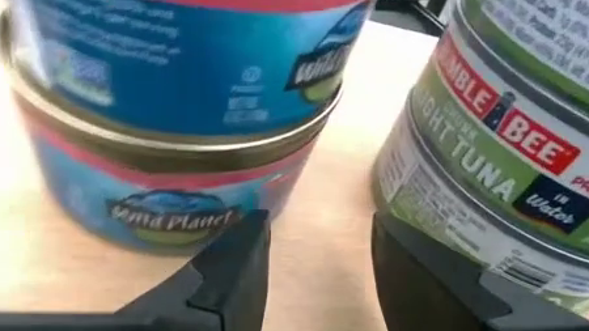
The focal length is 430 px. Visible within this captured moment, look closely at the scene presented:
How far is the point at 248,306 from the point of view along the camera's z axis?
2.95 inches

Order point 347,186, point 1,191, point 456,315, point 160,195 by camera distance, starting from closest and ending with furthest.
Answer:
point 456,315, point 160,195, point 1,191, point 347,186

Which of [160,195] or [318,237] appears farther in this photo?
[318,237]

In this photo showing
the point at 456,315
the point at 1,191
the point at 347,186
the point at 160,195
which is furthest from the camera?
the point at 347,186

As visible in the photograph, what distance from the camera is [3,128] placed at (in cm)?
12.7

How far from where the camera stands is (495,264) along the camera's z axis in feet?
0.37

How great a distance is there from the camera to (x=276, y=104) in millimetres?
83

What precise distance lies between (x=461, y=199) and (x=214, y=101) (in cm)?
6.8

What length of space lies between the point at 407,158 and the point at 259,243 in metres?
0.06

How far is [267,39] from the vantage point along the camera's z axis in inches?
2.73

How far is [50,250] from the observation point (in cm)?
10.4

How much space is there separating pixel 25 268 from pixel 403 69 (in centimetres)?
18.0

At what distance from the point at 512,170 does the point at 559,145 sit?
1.1cm

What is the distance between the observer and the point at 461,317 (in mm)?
64

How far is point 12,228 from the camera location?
4.16 inches

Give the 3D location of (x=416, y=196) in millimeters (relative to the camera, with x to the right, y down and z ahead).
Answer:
(34, 9, 119)

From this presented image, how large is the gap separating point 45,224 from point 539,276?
0.13 m

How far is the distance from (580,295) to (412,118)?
6.3cm

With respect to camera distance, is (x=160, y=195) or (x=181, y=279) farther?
(x=160, y=195)

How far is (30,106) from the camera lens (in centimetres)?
8.3

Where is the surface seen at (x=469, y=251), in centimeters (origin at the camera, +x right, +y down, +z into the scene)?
(4.6, 2.3, 11.4)

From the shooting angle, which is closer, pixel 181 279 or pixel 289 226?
pixel 181 279

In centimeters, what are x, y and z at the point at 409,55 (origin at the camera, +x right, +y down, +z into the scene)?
(6.1, -5.9, 22.5)
